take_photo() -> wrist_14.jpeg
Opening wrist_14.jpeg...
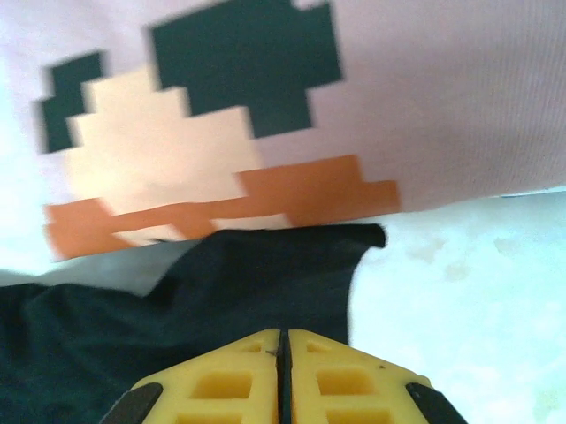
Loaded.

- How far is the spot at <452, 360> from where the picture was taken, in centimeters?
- 14.5 centimetres
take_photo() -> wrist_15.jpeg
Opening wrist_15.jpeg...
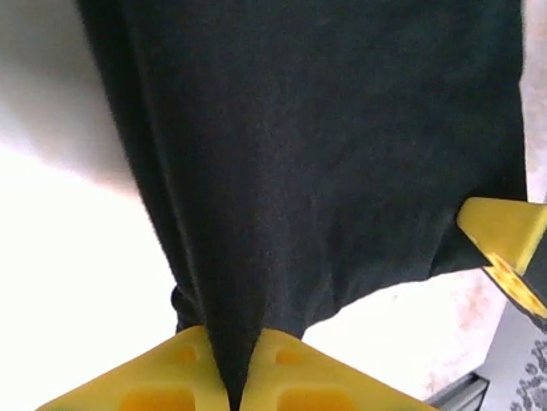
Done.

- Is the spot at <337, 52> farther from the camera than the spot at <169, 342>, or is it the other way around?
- the spot at <337, 52>
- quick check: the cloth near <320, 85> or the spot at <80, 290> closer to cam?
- the spot at <80, 290>
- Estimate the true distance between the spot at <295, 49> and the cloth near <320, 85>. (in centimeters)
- 2.2 centimetres
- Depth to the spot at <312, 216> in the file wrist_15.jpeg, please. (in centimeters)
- 22.8 centimetres
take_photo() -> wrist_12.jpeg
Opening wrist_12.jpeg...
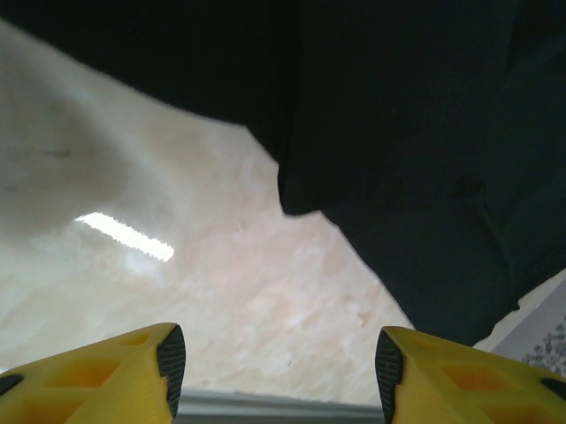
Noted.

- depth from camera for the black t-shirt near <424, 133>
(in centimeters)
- 14.2 centimetres
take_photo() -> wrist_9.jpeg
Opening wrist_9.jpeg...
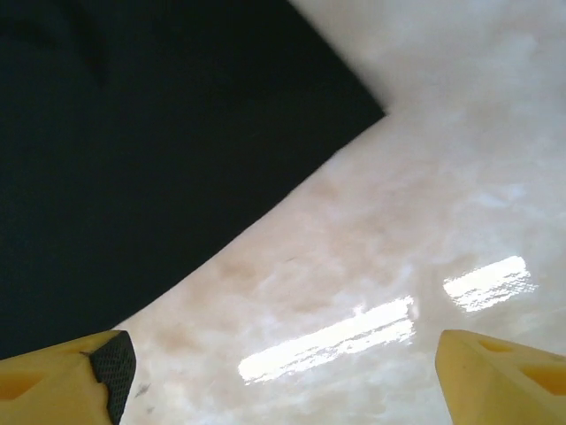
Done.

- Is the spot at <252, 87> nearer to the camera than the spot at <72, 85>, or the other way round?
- the spot at <252, 87>
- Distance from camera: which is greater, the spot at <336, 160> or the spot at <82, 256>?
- the spot at <82, 256>
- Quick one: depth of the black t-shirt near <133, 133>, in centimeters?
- 18.6 centimetres
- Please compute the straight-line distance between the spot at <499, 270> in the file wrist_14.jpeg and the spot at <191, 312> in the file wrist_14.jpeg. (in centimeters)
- 12.3 centimetres
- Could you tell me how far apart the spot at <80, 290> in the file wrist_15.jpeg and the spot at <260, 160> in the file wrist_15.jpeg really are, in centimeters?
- 7.6 centimetres
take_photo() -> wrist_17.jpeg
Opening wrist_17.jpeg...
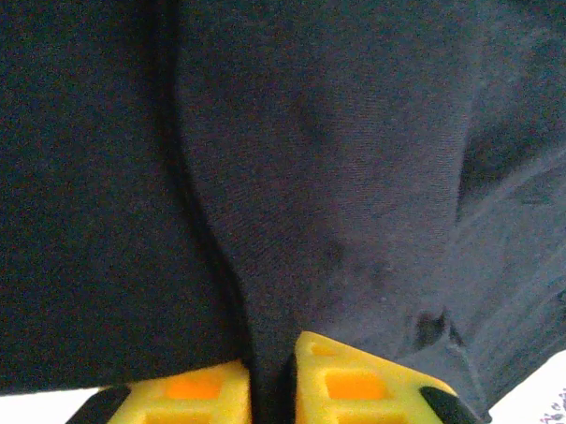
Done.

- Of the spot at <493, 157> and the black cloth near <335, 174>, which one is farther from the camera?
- the spot at <493, 157>
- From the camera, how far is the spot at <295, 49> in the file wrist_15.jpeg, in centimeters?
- 19.3 centimetres
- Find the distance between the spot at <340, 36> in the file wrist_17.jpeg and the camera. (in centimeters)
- 7.4 centimetres
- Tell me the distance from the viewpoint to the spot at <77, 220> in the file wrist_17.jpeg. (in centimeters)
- 6.3 centimetres
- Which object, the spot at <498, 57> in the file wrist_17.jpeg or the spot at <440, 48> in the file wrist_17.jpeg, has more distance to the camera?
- the spot at <498, 57> in the file wrist_17.jpeg
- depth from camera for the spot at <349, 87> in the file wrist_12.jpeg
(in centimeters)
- 11.6 centimetres
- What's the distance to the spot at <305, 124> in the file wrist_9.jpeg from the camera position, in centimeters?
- 16.2 centimetres
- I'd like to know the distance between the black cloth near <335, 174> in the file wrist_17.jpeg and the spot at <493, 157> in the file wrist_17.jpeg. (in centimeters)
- 8.4 centimetres
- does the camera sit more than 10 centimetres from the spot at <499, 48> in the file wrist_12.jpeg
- yes
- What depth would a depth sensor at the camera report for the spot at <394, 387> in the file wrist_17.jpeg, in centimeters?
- 6.4 centimetres
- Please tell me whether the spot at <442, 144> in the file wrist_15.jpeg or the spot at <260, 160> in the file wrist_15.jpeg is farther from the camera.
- the spot at <442, 144> in the file wrist_15.jpeg
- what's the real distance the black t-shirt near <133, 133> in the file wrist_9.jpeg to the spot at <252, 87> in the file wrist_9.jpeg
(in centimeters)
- 7.1 centimetres
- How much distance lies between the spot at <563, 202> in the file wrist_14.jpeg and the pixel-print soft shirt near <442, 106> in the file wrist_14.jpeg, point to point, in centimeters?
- 11.5 centimetres
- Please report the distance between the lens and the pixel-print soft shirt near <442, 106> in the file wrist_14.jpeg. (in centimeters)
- 6.2 centimetres
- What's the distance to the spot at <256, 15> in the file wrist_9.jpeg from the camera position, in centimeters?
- 15.6 centimetres
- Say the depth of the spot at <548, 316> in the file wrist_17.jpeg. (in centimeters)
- 40.1 centimetres
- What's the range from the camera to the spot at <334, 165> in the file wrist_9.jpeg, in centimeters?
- 16.5 centimetres
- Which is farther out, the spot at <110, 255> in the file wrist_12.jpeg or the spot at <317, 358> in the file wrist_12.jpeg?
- the spot at <317, 358> in the file wrist_12.jpeg
